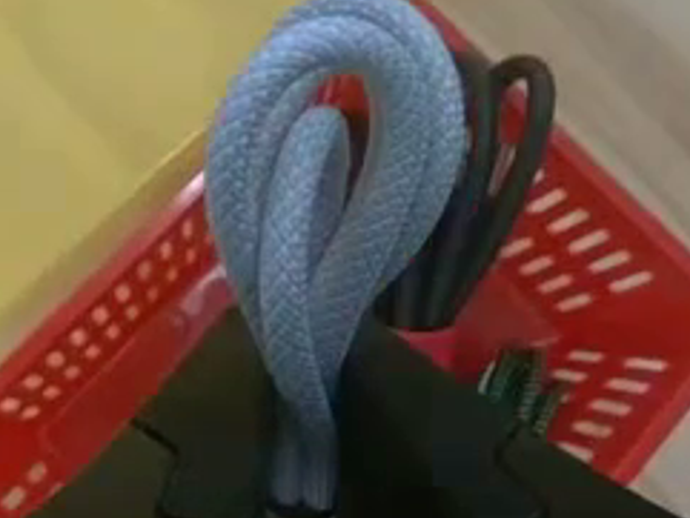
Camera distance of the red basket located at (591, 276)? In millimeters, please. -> 251
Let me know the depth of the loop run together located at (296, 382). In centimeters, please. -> 9.0
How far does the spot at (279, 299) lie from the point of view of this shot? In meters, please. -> 0.088
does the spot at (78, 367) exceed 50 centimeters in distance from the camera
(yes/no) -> no
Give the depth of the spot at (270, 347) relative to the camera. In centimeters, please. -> 8.9
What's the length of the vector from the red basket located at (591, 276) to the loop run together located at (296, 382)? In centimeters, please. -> 17.4
